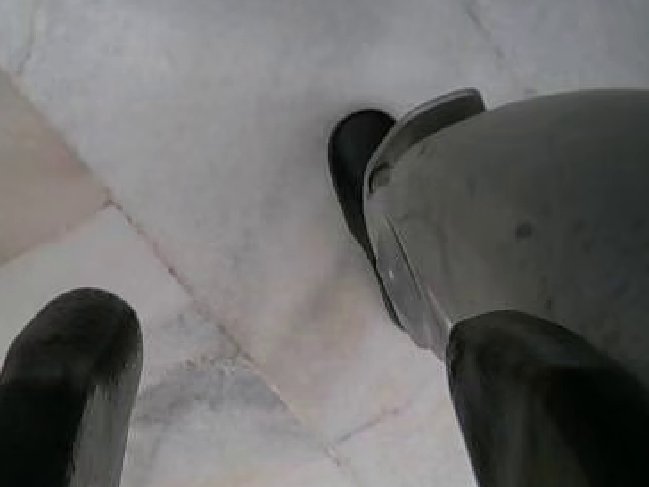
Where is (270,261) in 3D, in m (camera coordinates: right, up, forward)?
(-0.046, -0.016, 0.617)

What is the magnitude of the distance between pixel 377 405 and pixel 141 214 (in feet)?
0.868

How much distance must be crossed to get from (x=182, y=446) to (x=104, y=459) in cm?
60.3

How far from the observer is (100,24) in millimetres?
574

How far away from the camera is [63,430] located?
6.4 cm

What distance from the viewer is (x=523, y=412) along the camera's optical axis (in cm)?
8.2

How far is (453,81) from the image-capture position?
597 millimetres

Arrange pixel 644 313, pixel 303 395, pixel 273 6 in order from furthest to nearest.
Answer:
pixel 303 395 → pixel 273 6 → pixel 644 313

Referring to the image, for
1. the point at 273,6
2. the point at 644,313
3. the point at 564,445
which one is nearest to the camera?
the point at 564,445

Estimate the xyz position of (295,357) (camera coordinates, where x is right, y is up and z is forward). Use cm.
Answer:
(-2.5, -10.1, 63.5)

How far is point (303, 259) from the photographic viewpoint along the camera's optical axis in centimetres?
61.8

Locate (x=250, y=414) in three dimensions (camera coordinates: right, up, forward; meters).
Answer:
(-0.066, -0.155, 0.645)

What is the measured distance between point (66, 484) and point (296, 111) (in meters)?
0.549

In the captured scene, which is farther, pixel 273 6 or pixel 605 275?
pixel 273 6

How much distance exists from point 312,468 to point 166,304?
7.94 inches

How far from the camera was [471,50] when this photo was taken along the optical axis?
1.946 ft

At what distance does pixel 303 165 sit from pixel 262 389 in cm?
20.0

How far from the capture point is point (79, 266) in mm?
613

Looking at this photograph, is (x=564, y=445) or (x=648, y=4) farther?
(x=648, y=4)

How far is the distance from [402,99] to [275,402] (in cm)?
27.9

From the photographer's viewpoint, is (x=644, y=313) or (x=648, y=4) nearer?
(x=644, y=313)

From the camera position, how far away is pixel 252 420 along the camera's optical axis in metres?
0.646

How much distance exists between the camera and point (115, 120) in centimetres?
59.0
